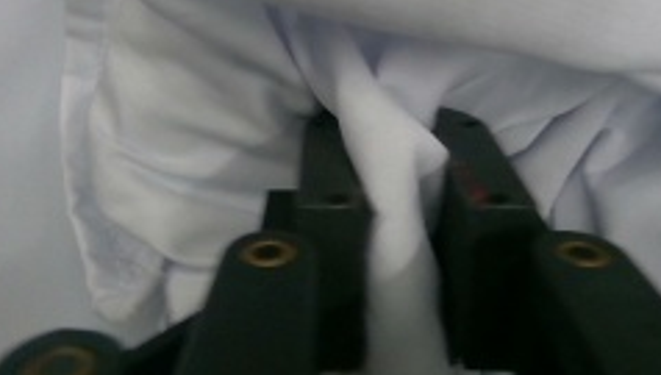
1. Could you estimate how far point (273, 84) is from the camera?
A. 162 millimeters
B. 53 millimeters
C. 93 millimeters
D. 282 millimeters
C.
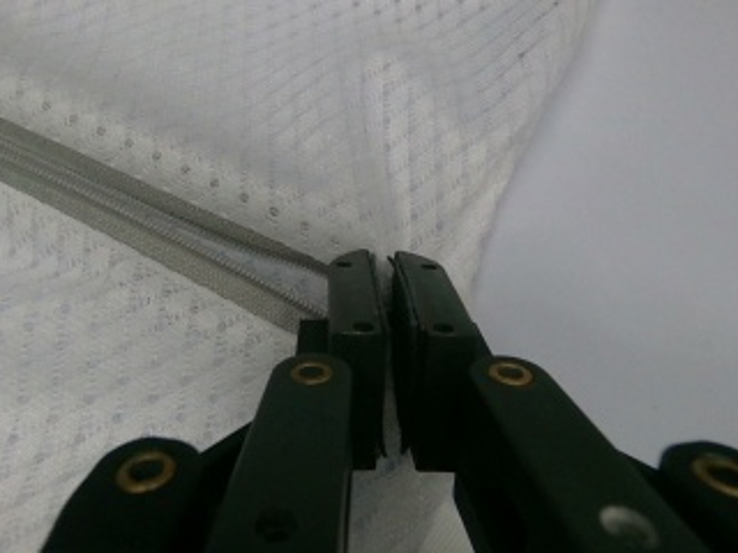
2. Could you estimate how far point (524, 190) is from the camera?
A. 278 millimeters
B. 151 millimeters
B.
